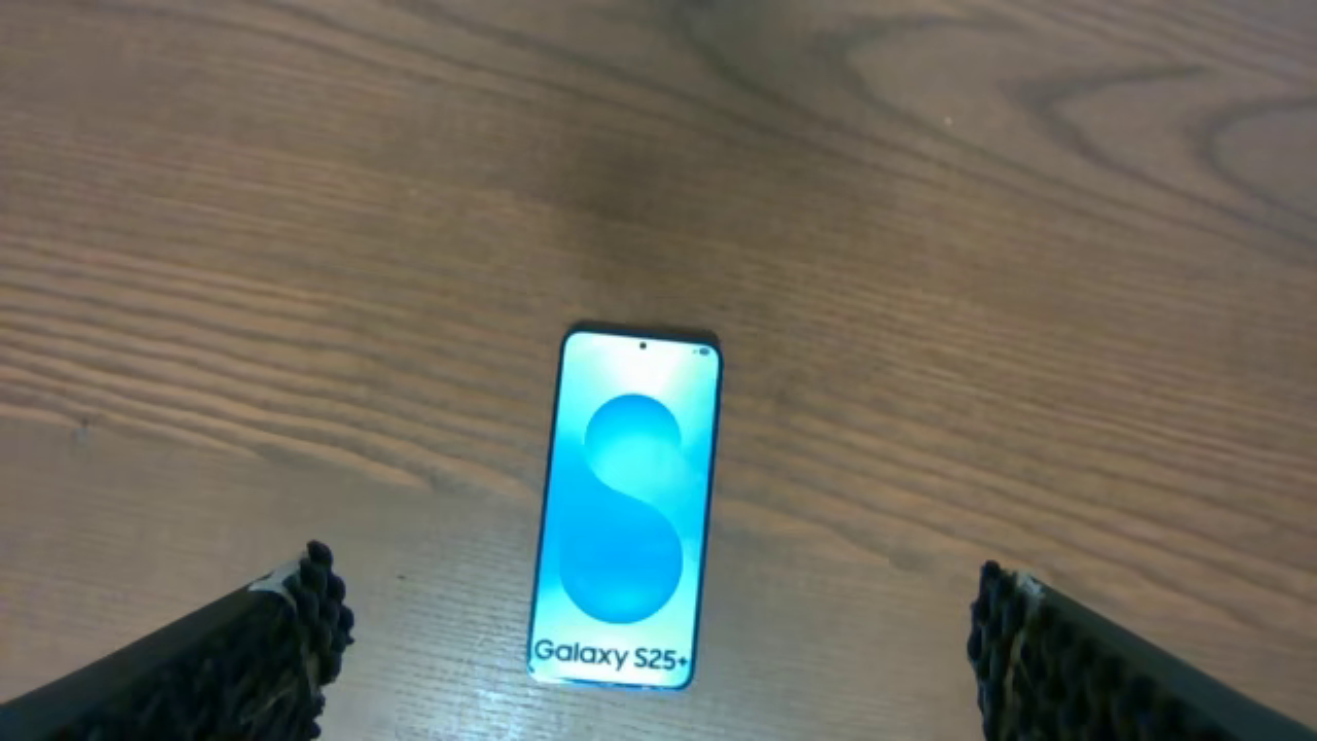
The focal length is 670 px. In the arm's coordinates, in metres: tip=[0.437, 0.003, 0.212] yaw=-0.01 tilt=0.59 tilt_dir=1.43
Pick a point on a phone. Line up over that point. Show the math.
Phone: at (632, 441)
Where the gripper would land: (620, 502)
Error right in the image ≈ 0.005 m
Error up in the image ≈ 0.027 m
Image right, in the arm's axes = (cos(yaw), sin(yaw)) = (cos(-0.01), sin(-0.01)) = (1.000, -0.010)
Image up, in the arm's axes = (-sin(yaw), cos(yaw)) = (0.010, 1.000)
Move = error right * image right + error up * image up = 0.005 * (1.000, -0.010) + 0.027 * (0.010, 1.000) = (0.005, 0.027) m
Goal = tip + move = (0.437, 0.003) + (0.005, 0.027) = (0.442, 0.030) m
Distance to move = sqrt(0.005^2 + 0.027^2) = 0.027 m
Lined up before moving (within 0.02 m)? 0.027 >= 0.02, so no
